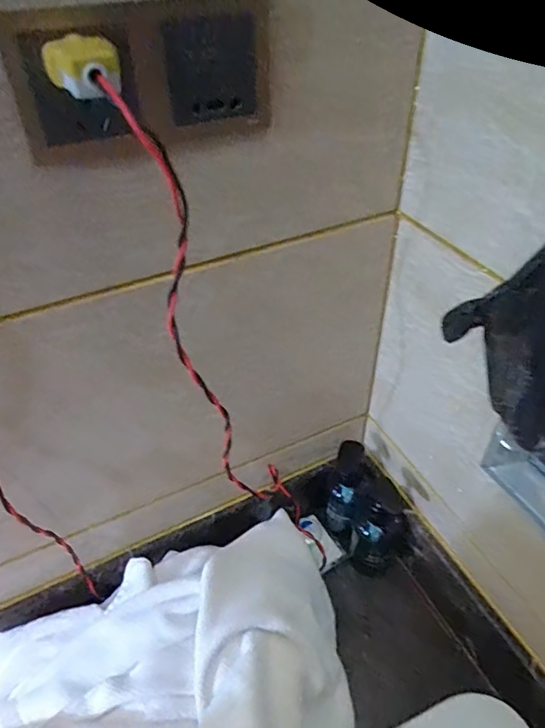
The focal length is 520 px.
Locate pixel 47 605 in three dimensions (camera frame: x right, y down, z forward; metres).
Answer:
(-0.268, 0.287, 0.615)

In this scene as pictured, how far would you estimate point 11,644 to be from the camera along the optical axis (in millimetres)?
611

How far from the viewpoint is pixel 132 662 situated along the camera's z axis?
0.499m

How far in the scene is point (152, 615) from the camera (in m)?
0.532

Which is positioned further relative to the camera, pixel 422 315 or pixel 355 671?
pixel 355 671

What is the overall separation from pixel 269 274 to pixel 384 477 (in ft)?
1.104

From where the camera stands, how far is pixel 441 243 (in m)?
0.482

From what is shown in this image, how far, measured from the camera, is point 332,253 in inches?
20.31

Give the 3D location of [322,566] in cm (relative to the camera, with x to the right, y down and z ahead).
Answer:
(6.7, 27.0, 68.9)

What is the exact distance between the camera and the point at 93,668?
0.506 m

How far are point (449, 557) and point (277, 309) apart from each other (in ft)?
1.204

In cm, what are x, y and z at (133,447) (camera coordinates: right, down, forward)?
(-15.2, 9.2, 56.5)

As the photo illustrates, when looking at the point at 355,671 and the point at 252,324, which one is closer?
the point at 252,324

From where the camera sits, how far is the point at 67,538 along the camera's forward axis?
0.572m

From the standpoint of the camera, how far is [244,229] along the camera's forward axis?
0.443m

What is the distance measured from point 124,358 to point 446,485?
15.56 inches

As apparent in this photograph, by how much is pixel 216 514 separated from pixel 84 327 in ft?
1.111

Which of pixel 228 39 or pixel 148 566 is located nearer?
pixel 228 39

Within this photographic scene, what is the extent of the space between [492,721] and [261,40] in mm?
638

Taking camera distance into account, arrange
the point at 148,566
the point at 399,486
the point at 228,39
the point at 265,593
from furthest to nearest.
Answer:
1. the point at 399,486
2. the point at 148,566
3. the point at 265,593
4. the point at 228,39

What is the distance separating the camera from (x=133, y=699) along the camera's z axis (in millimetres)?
475

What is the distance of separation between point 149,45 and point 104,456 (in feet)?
1.284

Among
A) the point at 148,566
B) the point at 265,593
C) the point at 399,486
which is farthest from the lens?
the point at 399,486
